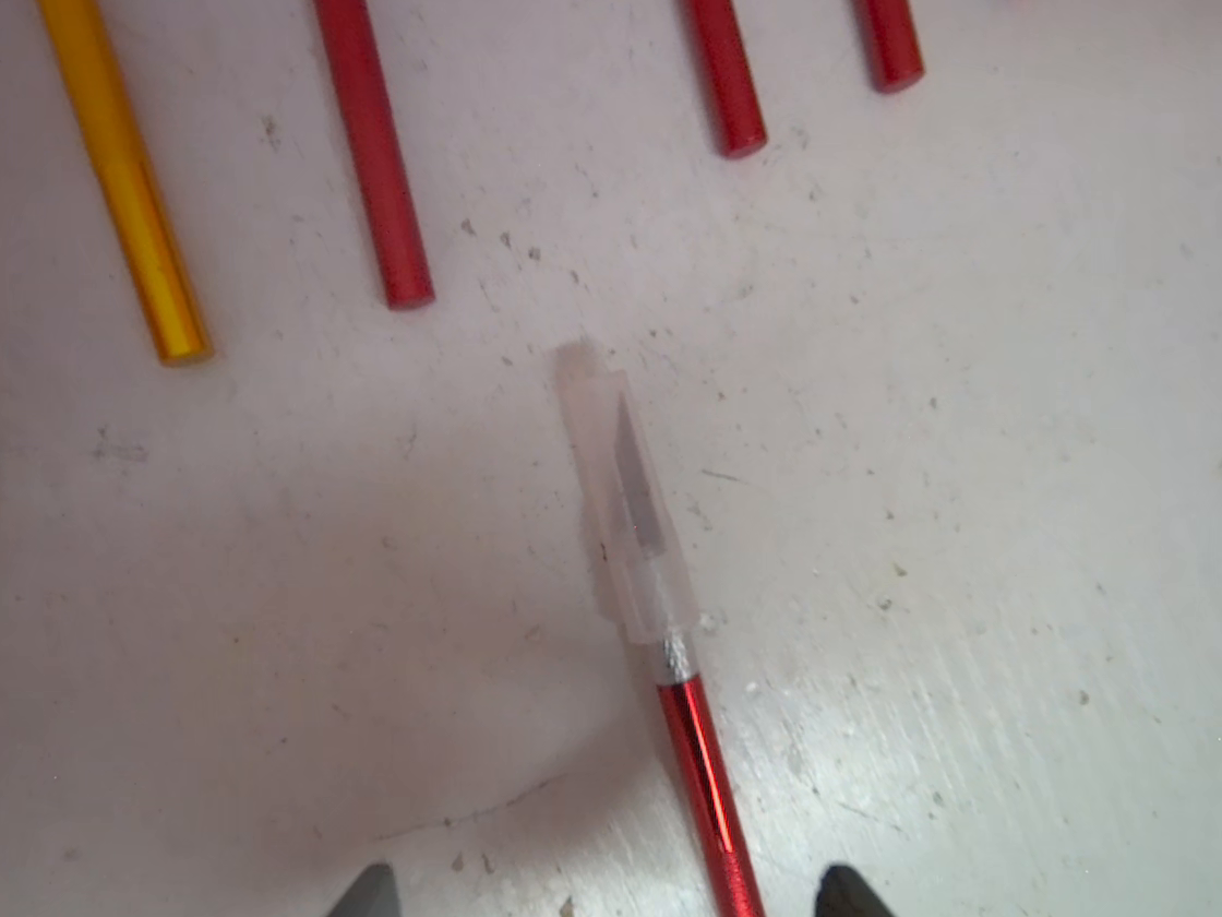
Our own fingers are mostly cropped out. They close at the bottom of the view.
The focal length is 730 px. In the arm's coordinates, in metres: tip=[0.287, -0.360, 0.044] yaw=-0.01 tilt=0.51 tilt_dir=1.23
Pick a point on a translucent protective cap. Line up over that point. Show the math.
Translucent protective cap: pixel (642, 551)
Going straight down, the gripper lands at: (575, 817)
Error right in the image ≈ 0.011 m
Error up in the image ≈ 0.042 m
Image right, in the arm's axes = (cos(yaw), sin(yaw)) = (cos(-0.01), sin(-0.01)) = (1.000, -0.010)
Image up, in the arm's axes = (-sin(yaw), cos(yaw)) = (0.010, 1.000)
Move = error right × image right + error up × image up = 0.011 × (1.000, -0.010) + 0.042 × (0.010, 1.000) = (0.011, 0.042) m
Goal = tip + move = (0.287, -0.360) + (0.011, 0.042) = (0.298, -0.318) m
Distance to move = √(0.011² + 0.042²) = 0.043 m
Lined up before the move (within 0.02 m)? 0.043 ≥ 0.02, so no
